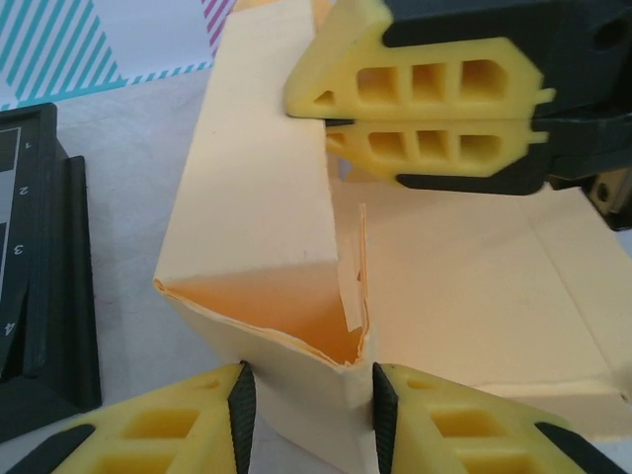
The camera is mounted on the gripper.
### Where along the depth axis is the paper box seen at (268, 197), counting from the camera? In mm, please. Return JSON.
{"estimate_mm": 88}

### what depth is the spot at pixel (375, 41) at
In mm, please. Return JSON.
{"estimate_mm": 85}

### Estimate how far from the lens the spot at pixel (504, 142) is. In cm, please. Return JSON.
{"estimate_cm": 9.6}

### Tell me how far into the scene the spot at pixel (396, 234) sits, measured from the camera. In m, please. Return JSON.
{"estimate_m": 0.211}

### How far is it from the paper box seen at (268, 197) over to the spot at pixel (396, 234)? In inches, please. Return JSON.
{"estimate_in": 5.3}

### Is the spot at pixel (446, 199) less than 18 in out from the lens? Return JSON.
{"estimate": true}

